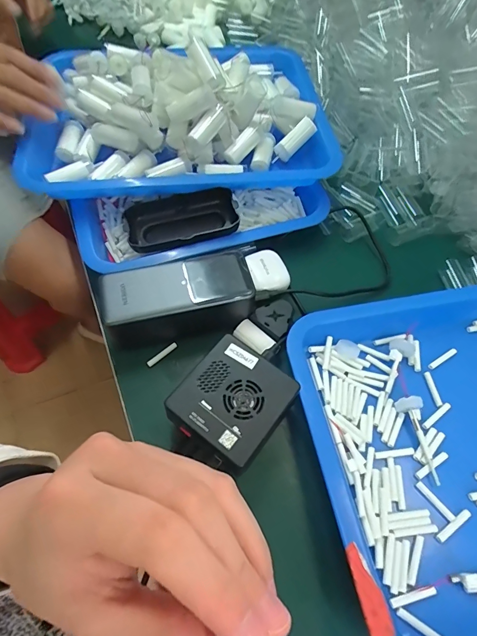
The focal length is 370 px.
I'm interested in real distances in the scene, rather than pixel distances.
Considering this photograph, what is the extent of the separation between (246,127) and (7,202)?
521 mm

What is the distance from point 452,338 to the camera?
1.124ft

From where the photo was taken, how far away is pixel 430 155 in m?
0.418

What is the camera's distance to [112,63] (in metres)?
0.422

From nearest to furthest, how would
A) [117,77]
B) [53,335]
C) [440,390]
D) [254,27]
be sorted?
[440,390]
[117,77]
[254,27]
[53,335]

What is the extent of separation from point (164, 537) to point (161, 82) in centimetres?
42.1

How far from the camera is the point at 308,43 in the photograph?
540 millimetres

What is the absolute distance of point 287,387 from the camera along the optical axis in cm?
27.7

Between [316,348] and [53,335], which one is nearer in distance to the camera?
[316,348]

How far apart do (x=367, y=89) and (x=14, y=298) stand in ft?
3.024

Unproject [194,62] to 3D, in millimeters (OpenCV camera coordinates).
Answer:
(-45, -266, 387)

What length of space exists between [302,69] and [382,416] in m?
0.454

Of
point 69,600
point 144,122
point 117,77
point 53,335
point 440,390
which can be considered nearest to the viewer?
point 69,600

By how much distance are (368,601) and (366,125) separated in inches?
19.58

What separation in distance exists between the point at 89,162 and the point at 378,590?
43.1 cm

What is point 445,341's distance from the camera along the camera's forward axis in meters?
0.341

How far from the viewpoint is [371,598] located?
21.5cm

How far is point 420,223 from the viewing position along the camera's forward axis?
16.56 inches

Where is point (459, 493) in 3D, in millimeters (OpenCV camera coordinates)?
(161, 128, 271)

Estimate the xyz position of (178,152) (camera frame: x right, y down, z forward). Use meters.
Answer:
(-0.065, -0.180, 0.404)

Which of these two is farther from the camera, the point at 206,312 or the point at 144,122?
the point at 144,122

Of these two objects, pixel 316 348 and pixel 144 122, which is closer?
pixel 316 348

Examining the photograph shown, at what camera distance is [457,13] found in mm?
634
